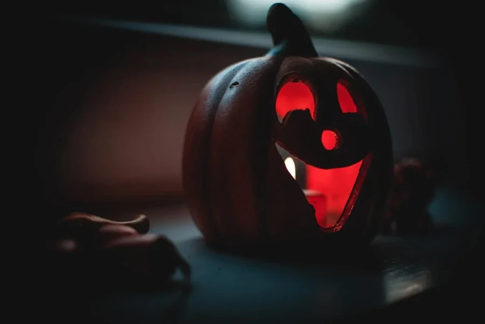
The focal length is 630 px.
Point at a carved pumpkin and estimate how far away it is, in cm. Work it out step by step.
Pixel: (295, 125)
Edges: (236, 243), (329, 60)
Apparent size = sqrt((329 - 236)^2 + (243 - 60)^2) = 205 px
Physical size ≈ 15.0 cm
Depth = focal length * physical size / apparent size = 630 * 15.0 / 205 = 46.1 cm
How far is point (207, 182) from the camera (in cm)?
46.9
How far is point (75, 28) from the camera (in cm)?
59.2
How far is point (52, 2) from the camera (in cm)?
56.2
